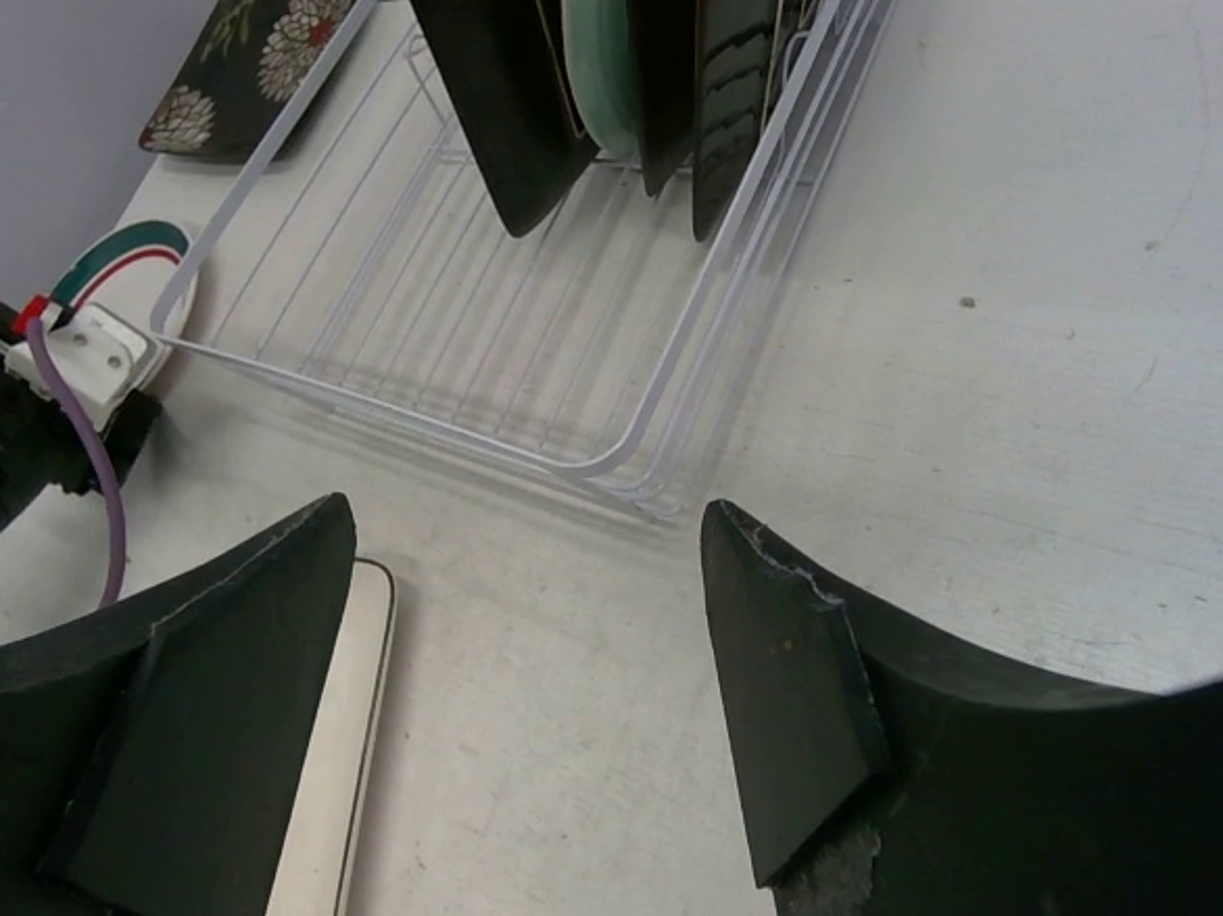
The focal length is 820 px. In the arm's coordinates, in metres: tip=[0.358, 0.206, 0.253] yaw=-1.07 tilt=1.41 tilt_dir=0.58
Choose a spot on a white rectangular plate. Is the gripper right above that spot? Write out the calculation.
White rectangular plate: at (343, 750)
Where the gripper would land: (791, 717)
Offset right in the picture ~ -0.217 m
Offset up in the picture ~ -0.004 m
Picture right, in the arm's axes = (cos(yaw), sin(yaw)) = (cos(-1.07), sin(-1.07)) = (0.480, -0.877)
Picture up, in the arm's axes = (-sin(yaw), cos(yaw)) = (0.877, 0.480)
Move = offset right * picture right + offset up * picture up = -0.217 * (0.480, -0.877) + (-0.004) * (0.877, 0.480) = (-0.108, 0.188) m
Goal = tip + move = (0.358, 0.206) + (-0.108, 0.188) = (0.250, 0.394) m
Distance to move = sqrt((-0.108)**2 + 0.188**2) = 0.217 m
Lined up (within 0.02 m)? 0.217 >= 0.02, so no
